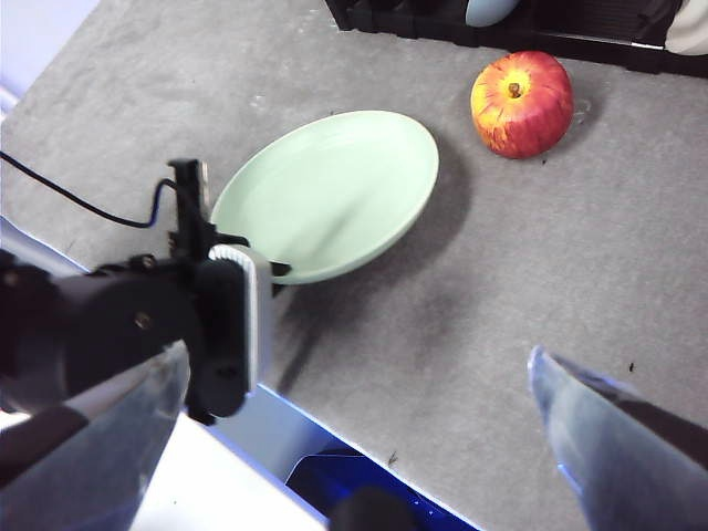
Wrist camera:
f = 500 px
Q1. How wide should I open the fingers to get around the apple? Round it. Tell me briefly.
A1. The width of the apple is 0.07m.

